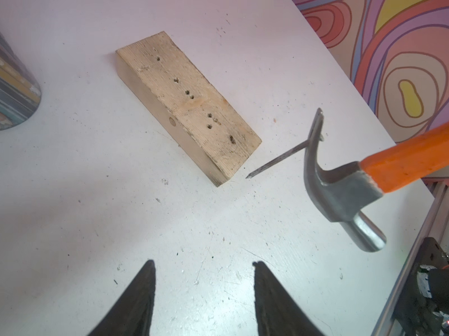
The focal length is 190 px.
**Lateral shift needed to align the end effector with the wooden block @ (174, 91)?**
1.4 inches left.

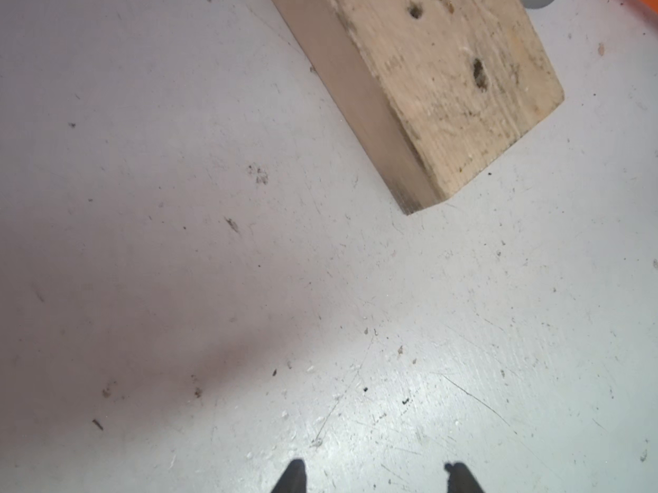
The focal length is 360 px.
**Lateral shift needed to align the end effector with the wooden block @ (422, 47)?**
0.7 inches right.

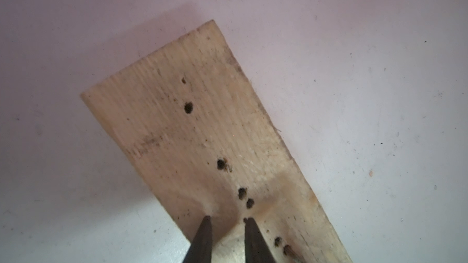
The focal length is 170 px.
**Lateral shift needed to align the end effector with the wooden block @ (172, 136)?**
1.2 inches left.

